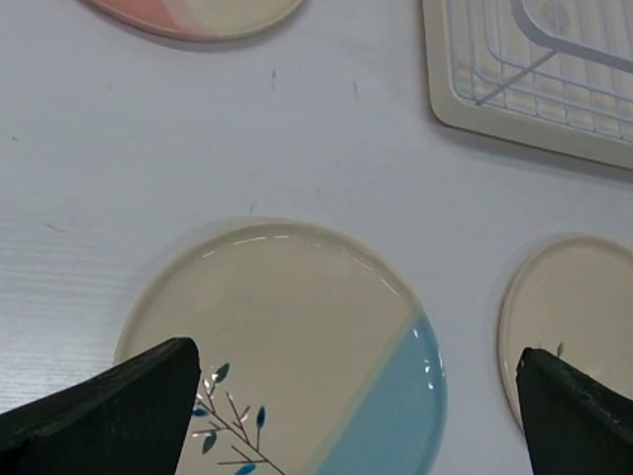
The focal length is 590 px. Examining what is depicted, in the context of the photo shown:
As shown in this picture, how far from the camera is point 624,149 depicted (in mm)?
485

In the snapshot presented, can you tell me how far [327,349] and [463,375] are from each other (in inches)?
4.15

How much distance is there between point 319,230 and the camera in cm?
40.1

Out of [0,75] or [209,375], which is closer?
[209,375]

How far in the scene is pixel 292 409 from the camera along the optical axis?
13.92 inches

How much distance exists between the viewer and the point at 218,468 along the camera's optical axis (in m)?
0.330

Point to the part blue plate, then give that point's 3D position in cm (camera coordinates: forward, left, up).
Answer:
(292, 382), at (35.9, 1.4, -8.9)

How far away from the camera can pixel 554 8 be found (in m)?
0.547

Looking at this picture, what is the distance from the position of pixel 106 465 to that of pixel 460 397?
334 millimetres

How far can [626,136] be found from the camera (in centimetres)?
49.3

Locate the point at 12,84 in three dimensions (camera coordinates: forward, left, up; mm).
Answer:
(371, 175, 88)

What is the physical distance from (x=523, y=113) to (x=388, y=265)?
0.162 meters

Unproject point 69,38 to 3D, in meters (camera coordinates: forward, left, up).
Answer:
(0.393, 0.151, 0.122)

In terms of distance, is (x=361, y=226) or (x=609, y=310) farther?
(x=609, y=310)

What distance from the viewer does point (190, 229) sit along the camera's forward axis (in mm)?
376

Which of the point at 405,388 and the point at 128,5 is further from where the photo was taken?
the point at 128,5

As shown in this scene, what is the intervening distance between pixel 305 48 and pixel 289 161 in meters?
0.095

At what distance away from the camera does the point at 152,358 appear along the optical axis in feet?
0.421

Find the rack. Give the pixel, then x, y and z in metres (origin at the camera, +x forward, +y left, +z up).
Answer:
(605, 36), at (0.561, -0.280, 0.195)
